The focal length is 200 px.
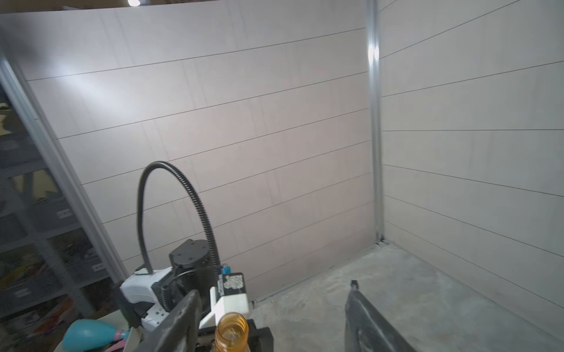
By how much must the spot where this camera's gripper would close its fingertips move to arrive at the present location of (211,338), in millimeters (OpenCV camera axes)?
(-80, 133, 162)

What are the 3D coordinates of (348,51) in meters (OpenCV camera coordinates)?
(0.268, -0.451, 0.704)

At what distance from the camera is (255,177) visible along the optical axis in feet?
2.338

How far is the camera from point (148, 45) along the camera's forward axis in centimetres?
54.2

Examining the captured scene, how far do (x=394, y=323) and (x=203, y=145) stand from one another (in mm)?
767

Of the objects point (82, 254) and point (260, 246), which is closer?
point (260, 246)

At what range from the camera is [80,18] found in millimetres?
491

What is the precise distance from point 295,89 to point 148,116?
0.469 m

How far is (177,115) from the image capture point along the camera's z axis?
0.599m

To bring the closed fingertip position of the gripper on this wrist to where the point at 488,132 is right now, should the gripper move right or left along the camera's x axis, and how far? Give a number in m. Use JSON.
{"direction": "right", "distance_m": 0.536}

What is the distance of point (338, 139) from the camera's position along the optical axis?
772mm

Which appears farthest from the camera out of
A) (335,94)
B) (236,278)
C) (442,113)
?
(335,94)

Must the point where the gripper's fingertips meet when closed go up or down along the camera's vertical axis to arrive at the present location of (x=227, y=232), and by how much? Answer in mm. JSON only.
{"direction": "down", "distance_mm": 106}

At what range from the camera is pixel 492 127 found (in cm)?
48.2

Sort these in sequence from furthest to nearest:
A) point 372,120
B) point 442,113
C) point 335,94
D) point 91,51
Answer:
point 372,120
point 335,94
point 442,113
point 91,51

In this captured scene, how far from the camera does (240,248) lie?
2.490 ft

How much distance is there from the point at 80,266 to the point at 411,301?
7.265 ft

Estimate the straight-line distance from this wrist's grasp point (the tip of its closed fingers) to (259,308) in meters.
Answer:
0.730

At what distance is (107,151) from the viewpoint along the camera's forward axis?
1.866 ft

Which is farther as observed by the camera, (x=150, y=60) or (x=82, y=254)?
(x=82, y=254)

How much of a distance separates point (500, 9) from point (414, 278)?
0.704 m

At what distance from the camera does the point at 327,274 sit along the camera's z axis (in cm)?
79.3

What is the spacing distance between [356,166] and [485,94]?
40.6 centimetres

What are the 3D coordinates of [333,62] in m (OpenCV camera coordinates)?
(0.212, -0.412, 0.697)

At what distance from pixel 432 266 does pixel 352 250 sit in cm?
29.4

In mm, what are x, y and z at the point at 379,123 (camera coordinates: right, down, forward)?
(425, -237, 785)
